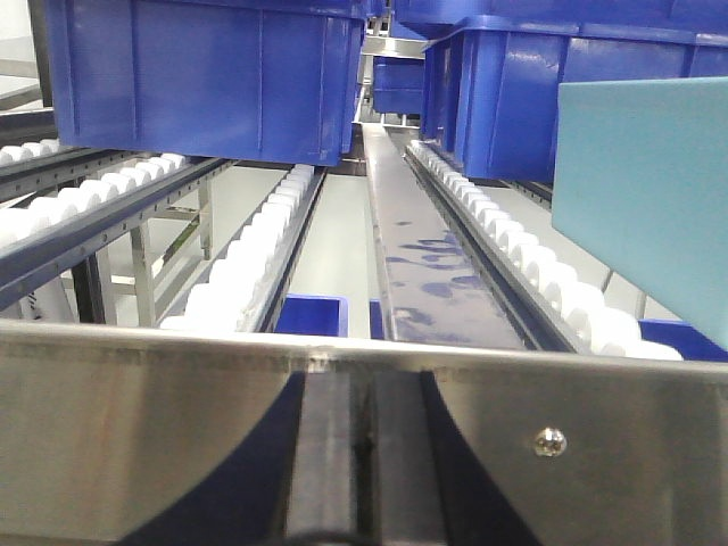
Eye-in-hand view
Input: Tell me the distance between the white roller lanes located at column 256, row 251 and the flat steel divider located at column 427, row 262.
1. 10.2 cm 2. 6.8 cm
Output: 1. 10.2 cm
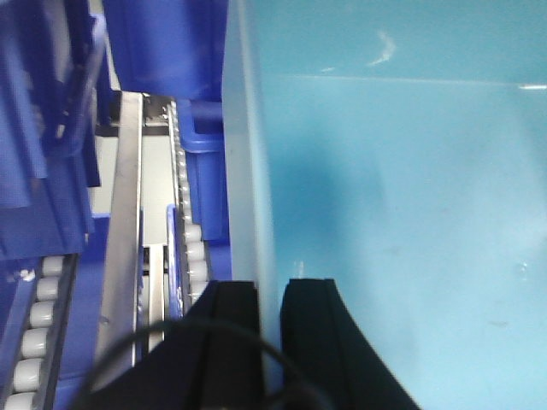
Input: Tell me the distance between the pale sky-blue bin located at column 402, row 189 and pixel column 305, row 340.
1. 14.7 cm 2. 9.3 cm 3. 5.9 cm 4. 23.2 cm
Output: 1. 14.7 cm
